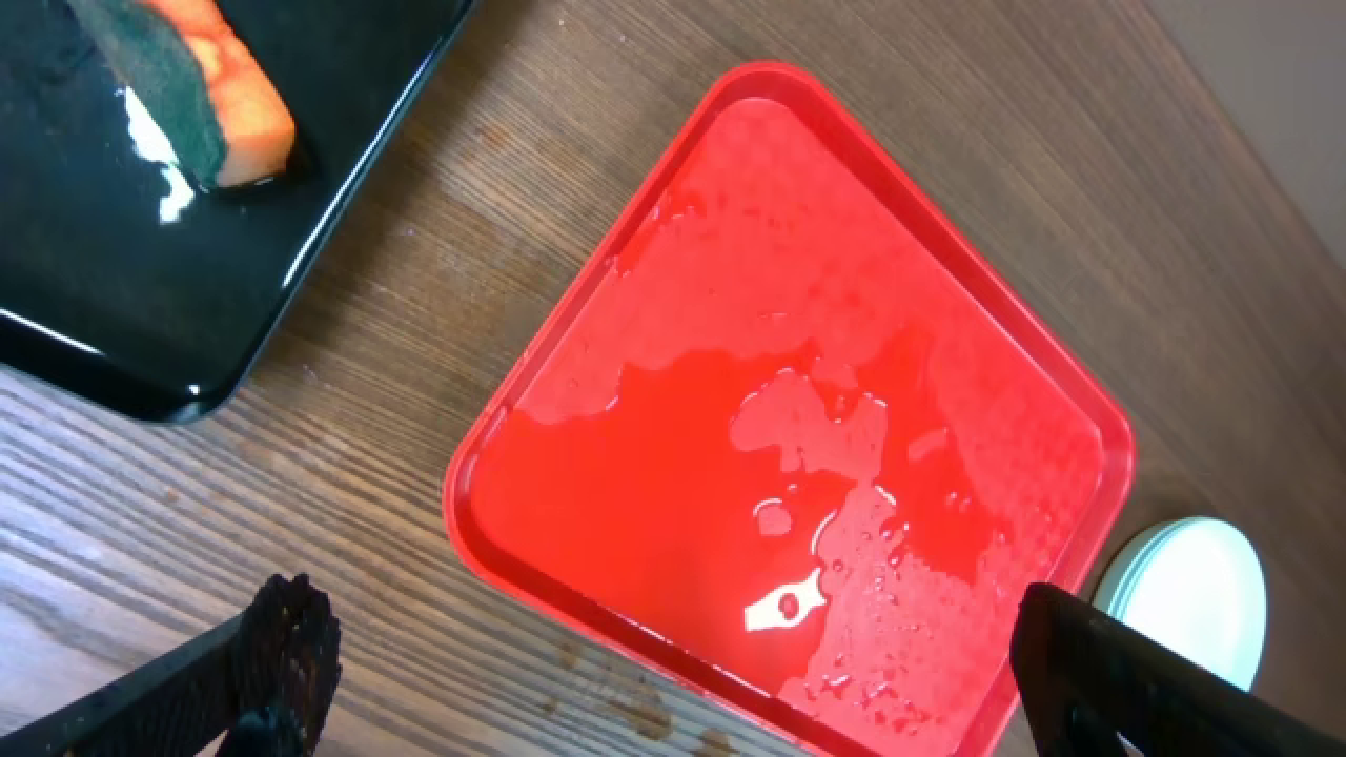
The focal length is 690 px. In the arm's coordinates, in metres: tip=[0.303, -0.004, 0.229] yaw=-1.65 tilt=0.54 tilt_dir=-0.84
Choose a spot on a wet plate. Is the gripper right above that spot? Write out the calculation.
Wet plate: at (796, 448)
Where the gripper would land: (480, 419)
Error right in the image ≈ 0.174 m
Error up in the image ≈ -0.025 m
Image right, in the arm's axes = (cos(yaw), sin(yaw)) = (cos(-1.65), sin(-1.65)) = (-0.079, -0.997)
Image up, in the arm's axes = (-sin(yaw), cos(yaw)) = (0.997, -0.079)
Move = error right · image right + error up · image up = 0.174 · (-0.079, -0.997) + (-0.025) · (0.997, -0.079) = (-0.039, -0.172) m
Target = tip + move = (0.303, -0.004) + (-0.039, -0.172) = (0.264, -0.176) m
Length of the move = √((-0.039)² + (-0.172)²) = 0.176 m
Lined up (within 0.02 m)? 0.176 ≥ 0.02, so no
